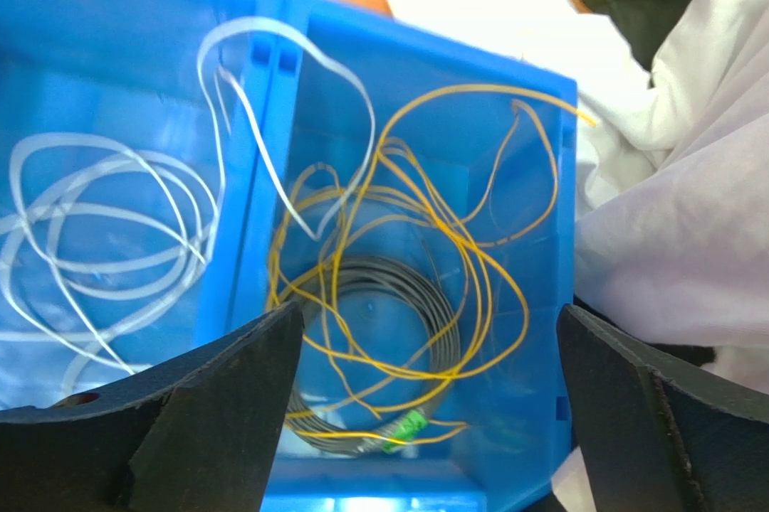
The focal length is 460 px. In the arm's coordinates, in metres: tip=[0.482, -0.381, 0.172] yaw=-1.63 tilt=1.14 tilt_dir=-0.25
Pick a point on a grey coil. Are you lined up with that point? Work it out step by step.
Grey coil: at (379, 274)
Going straight down, the gripper lands at: (338, 340)
Gap right in the image ~ 0.024 m
Gap up in the image ~ 0.042 m
Image right, in the arm's axes = (cos(yaw), sin(yaw)) = (cos(-1.63), sin(-1.63)) = (-0.059, -0.998)
Image up, in the arm's axes = (-sin(yaw), cos(yaw)) = (0.998, -0.059)
Move = gap right * image right + gap up * image up = 0.024 * (-0.059, -0.998) + 0.042 * (0.998, -0.059) = (0.041, -0.026) m
Goal = tip + move = (0.482, -0.381) + (0.041, -0.026) = (0.523, -0.407) m
Length of the move = sqrt(0.041**2 + (-0.026)**2) = 0.049 m
Lined up (within 0.02 m)? 0.049 >= 0.02, so no
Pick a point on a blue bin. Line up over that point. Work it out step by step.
Blue bin: at (483, 471)
Going straight down, the gripper lands at: (338, 340)
Gap right in the image ~ 0.077 m
Gap up in the image ~ -0.073 m
Image right, in the arm's axes = (cos(yaw), sin(yaw)) = (cos(-1.63), sin(-1.63)) = (-0.059, -0.998)
Image up, in the arm's axes = (-sin(yaw), cos(yaw)) = (0.998, -0.059)
Move = gap right * image right + gap up * image up = 0.077 * (-0.059, -0.998) + (-0.073) * (0.998, -0.059) = (-0.077, -0.073) m
Goal = tip + move = (0.482, -0.381) + (-0.077, -0.073) = (0.405, -0.454) m
Length of the move = sqrt((-0.077)**2 + (-0.073)**2) = 0.106 m
Lined up already (within 0.02 m)? 0.106 >= 0.02, so no
